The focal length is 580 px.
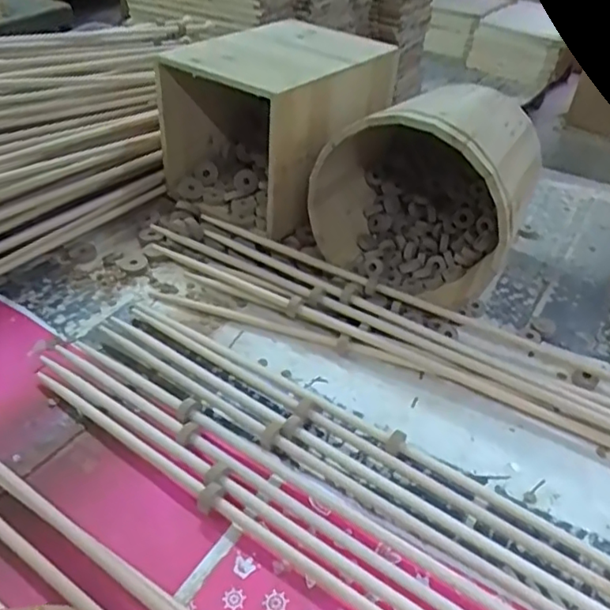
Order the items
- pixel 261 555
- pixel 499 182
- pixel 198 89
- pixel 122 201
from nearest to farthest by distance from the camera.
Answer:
1. pixel 261 555
2. pixel 499 182
3. pixel 198 89
4. pixel 122 201

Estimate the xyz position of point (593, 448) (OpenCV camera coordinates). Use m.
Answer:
(0.273, 0.136, 0.553)

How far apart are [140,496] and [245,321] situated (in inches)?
9.28

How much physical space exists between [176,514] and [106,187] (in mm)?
479

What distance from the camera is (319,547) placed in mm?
473

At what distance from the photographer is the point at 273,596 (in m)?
0.442

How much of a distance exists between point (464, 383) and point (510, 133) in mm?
274

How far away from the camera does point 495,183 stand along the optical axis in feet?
1.818

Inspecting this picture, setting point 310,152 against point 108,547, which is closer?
point 108,547

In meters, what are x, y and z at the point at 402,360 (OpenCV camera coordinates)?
(0.104, 0.060, 0.624)

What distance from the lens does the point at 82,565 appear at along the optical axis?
44.3 centimetres

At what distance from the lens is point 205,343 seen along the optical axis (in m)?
0.644

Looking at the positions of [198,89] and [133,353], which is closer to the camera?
[133,353]

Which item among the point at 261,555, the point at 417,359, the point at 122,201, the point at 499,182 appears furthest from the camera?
the point at 122,201

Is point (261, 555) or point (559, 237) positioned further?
point (559, 237)

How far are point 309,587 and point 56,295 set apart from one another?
18.15 inches

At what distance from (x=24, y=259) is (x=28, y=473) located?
29.9cm

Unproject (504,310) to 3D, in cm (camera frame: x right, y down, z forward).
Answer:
(23.9, 0.7, 70.0)

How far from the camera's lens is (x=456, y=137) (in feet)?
1.813

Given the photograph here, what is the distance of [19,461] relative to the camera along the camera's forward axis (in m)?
0.520

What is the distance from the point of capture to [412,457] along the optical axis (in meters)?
0.534

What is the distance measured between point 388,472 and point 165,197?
1.679 feet

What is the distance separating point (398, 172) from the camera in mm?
758
